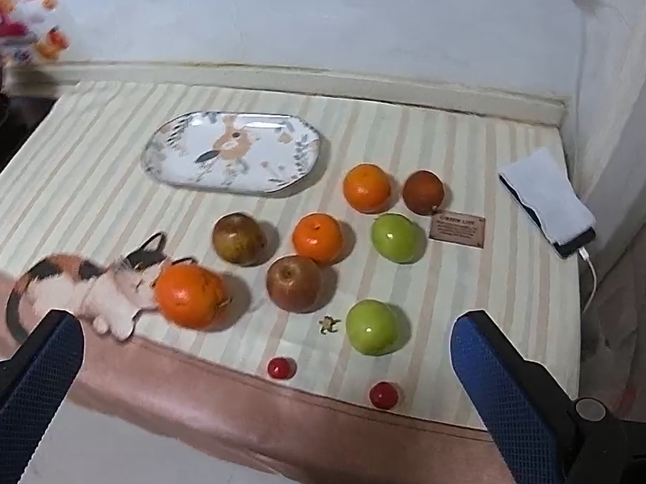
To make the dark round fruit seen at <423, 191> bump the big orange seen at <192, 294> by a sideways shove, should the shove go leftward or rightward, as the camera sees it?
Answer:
leftward
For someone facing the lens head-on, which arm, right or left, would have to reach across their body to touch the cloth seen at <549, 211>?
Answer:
right
